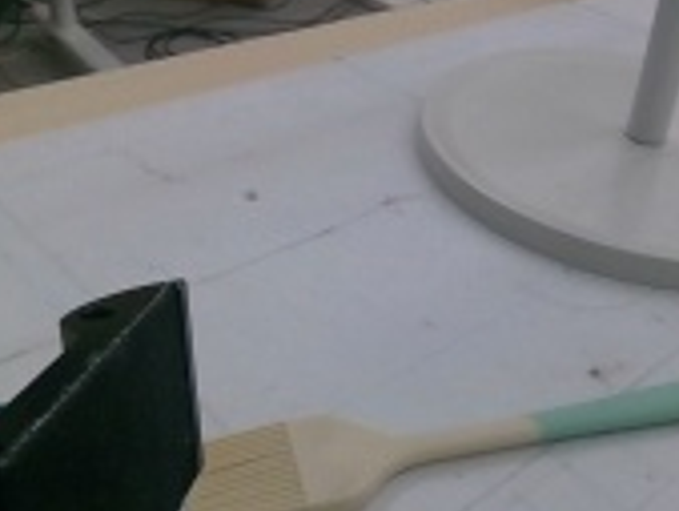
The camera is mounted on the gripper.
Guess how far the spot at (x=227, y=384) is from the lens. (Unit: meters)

0.262 m.

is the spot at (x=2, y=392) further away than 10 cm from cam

Yes.

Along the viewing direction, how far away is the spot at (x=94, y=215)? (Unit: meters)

0.336 m.

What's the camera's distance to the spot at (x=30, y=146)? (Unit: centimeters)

37.6 cm.

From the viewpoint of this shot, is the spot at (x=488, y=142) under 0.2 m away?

No.

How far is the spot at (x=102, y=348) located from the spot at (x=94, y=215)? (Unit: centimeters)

26.1 cm.

